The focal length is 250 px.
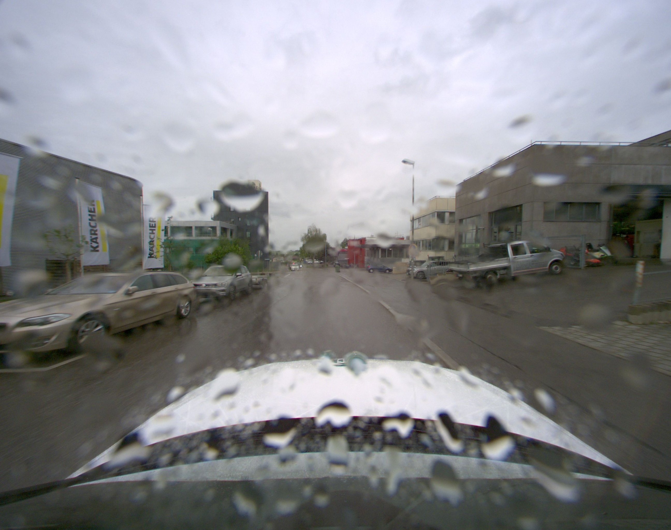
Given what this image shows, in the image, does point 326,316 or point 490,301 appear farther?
point 490,301

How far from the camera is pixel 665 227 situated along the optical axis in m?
16.6

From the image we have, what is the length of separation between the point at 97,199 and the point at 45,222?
4.52 m

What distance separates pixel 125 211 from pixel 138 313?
17.5m

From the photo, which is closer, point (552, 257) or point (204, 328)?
point (204, 328)

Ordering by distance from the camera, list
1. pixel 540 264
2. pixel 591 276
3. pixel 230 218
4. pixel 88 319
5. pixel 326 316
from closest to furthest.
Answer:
pixel 88 319, pixel 326 316, pixel 591 276, pixel 540 264, pixel 230 218

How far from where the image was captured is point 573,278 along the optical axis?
11.0 m

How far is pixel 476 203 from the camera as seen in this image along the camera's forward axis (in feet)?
72.4

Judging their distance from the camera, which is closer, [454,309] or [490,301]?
[454,309]

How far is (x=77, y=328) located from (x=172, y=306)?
8.54 ft

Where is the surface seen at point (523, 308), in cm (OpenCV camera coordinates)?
(548, 133, 750)

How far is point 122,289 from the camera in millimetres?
5623

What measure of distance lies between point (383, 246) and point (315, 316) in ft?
144

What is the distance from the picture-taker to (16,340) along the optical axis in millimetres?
4086

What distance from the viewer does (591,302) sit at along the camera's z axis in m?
7.21

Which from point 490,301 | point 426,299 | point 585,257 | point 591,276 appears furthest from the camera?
point 585,257

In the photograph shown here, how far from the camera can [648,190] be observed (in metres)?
15.3

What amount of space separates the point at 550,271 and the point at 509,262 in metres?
2.43

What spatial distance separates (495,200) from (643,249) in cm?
1163

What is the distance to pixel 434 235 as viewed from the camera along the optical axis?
1233 inches

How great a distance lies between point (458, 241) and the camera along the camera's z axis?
82.9 feet

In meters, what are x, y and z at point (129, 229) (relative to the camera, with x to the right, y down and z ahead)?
(-15.80, -2.53, 18.79)

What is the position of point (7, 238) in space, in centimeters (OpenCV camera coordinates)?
(-1214, -91, 917)
